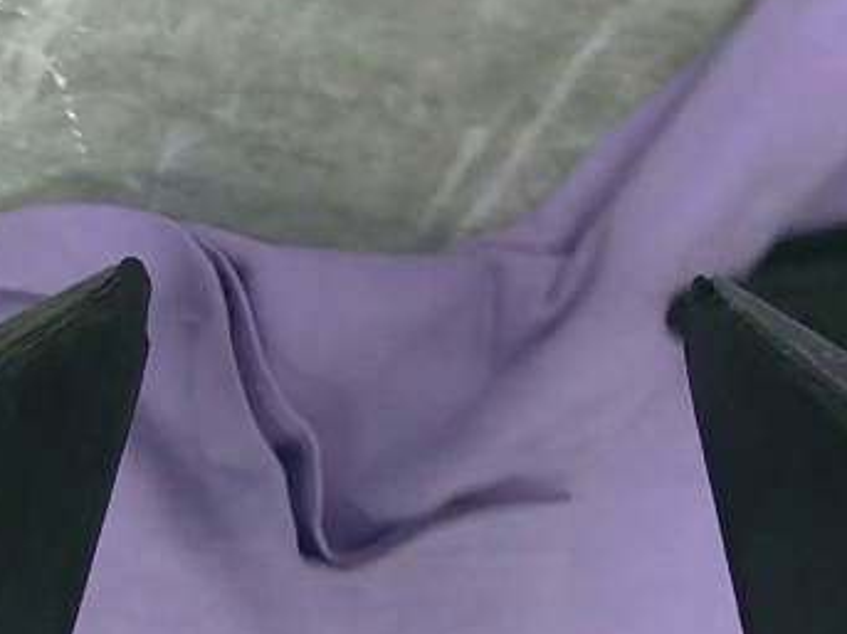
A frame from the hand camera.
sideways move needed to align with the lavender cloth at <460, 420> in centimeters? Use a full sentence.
I need to move sideways to line up with the lavender cloth at <460, 420>, and the move is 0.7 cm right.
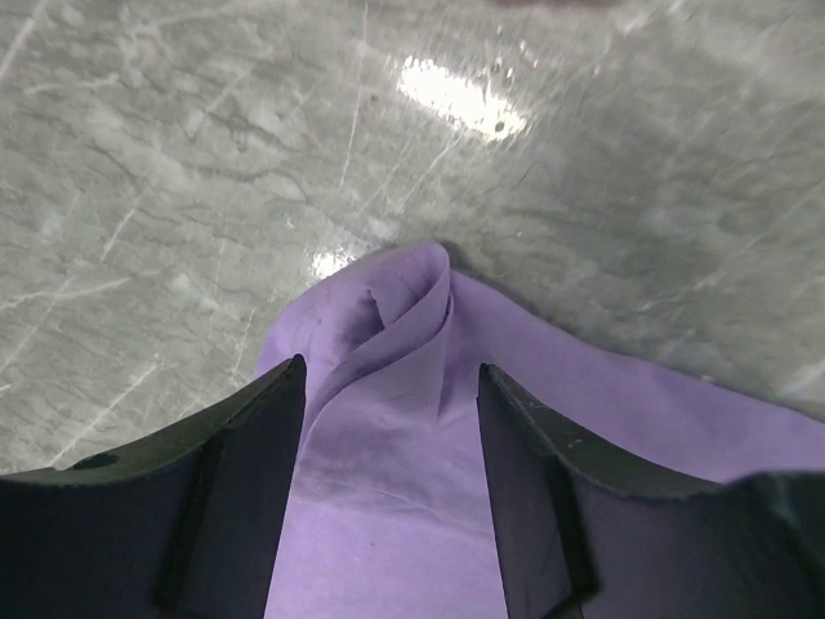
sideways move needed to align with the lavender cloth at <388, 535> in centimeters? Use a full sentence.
I need to move sideways to line up with the lavender cloth at <388, 535>, and the move is 0.4 cm left.
